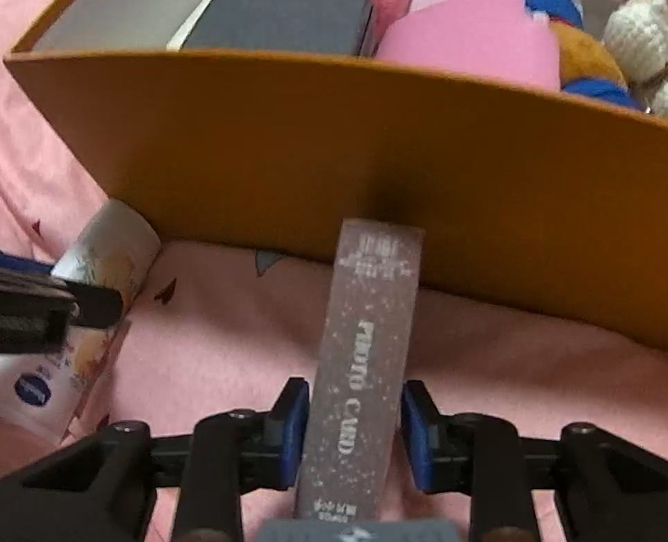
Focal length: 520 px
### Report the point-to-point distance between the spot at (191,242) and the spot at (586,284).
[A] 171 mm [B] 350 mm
A

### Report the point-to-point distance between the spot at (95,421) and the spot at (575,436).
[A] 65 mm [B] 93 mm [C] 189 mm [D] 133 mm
C

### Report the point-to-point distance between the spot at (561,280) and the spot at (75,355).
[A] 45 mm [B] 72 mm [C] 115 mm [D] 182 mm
D

